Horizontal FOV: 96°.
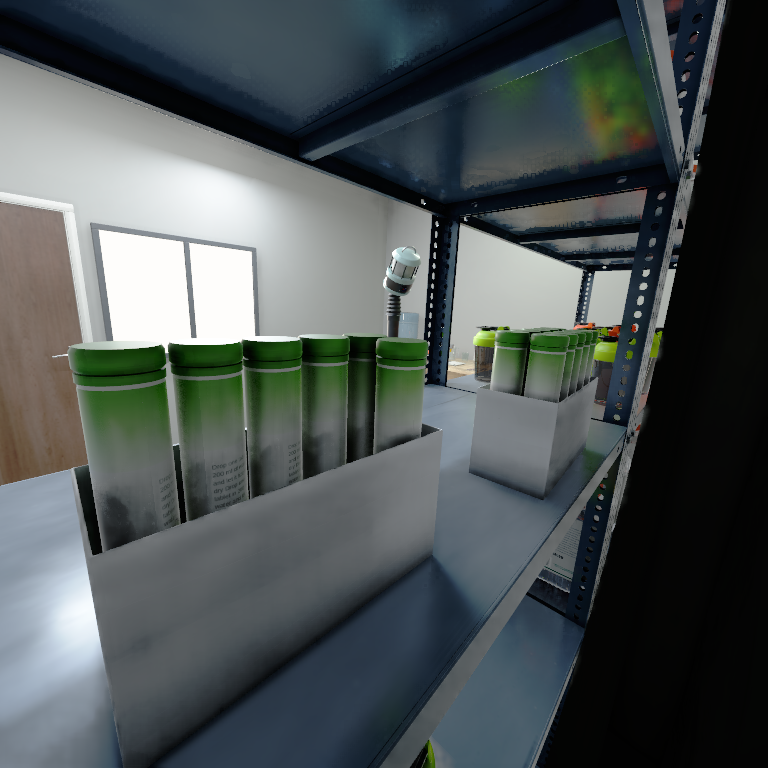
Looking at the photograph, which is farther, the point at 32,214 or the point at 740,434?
the point at 32,214

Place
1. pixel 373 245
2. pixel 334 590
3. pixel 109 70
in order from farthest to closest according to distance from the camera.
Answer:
pixel 373 245 → pixel 109 70 → pixel 334 590

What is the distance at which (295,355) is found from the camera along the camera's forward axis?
0.648 ft

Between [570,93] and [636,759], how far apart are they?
1899mm

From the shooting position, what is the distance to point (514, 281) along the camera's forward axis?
140.62 inches

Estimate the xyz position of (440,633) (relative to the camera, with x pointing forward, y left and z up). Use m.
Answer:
(0.199, -0.033, -0.144)

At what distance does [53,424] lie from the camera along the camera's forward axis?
2.527m

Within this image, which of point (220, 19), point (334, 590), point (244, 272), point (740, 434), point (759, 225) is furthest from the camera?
point (244, 272)

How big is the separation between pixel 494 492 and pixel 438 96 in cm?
38.7

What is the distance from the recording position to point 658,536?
1073mm

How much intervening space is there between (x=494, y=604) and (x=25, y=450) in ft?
11.273

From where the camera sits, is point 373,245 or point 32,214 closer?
point 32,214

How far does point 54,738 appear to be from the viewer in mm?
145

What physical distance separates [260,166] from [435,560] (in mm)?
3905

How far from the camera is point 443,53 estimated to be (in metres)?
0.302

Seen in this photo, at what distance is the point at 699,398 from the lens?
96.5 cm

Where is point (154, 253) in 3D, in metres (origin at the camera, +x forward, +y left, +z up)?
(2.774, 1.838, 1.045)

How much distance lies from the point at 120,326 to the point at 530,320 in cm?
363.9

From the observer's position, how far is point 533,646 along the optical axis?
0.631 m

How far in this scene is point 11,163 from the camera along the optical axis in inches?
85.00

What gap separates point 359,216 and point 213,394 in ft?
14.948

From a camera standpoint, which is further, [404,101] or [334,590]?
[404,101]

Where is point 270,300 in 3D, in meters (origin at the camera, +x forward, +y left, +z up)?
(3.584, 1.174, 0.864)
